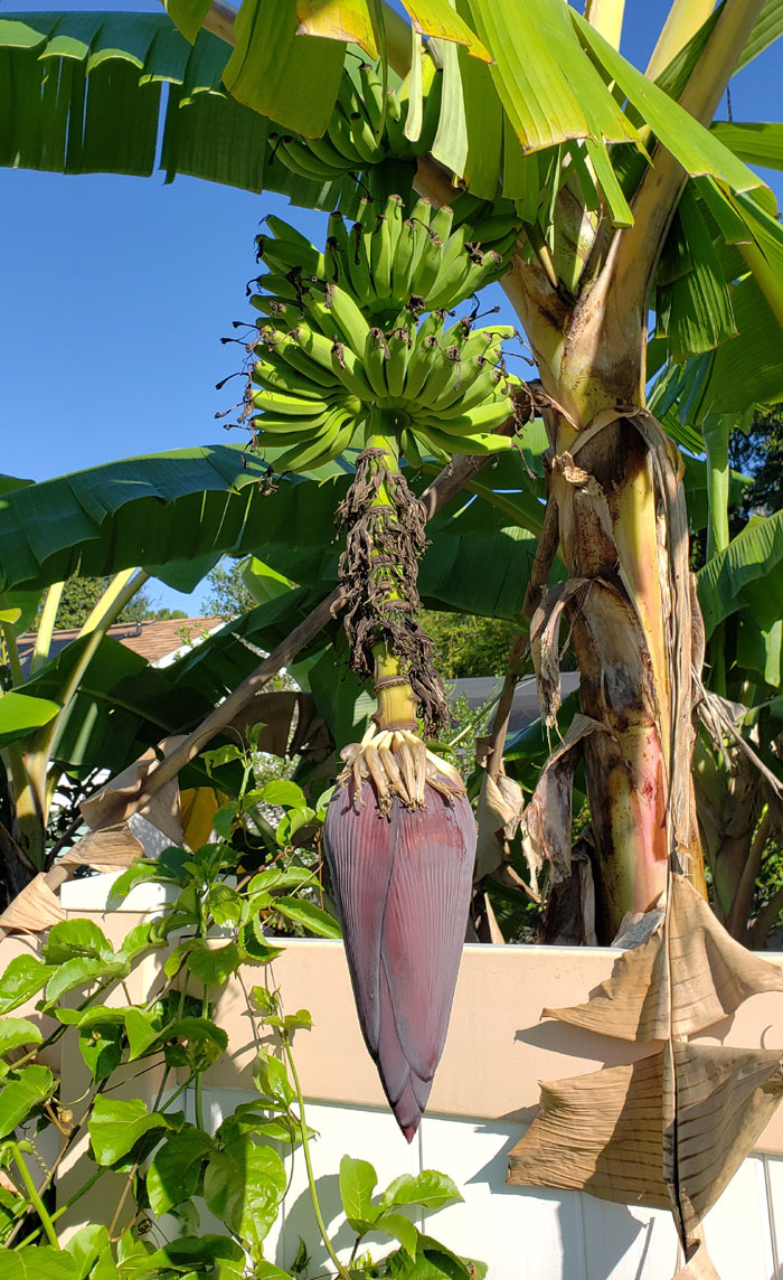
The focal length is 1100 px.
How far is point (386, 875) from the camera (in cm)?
86.1
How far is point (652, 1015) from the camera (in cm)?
128.3
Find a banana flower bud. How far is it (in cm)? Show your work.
Position in the image: (401, 921)
Endpoints: (401, 771), (408, 1139)
Size in pixels = sqrt((408 - 401)^2 + (1139 - 771)^2) = 368 px
True size: about 29.1 cm
Depth = focal length * true size / size in pixels = 1100 * 29.1 / 368 = 87.0 cm
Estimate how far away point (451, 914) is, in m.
0.88
